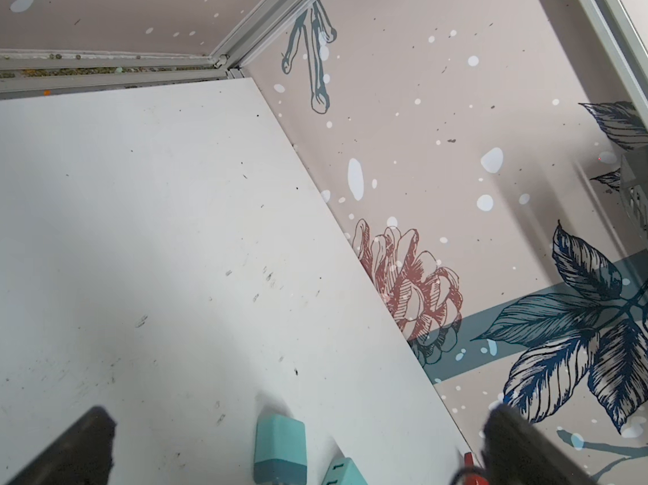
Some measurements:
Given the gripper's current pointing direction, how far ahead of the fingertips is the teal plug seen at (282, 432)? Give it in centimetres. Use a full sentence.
Along where the gripper points, the separation between its tips and the teal plug seen at (282, 432) is 14.6 centimetres.

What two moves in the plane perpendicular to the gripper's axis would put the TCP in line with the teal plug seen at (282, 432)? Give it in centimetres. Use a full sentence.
The in-plane displacement from the gripper axis to the teal plug seen at (282, 432) amounts to 1.0 centimetres left and 21.6 centimetres down.

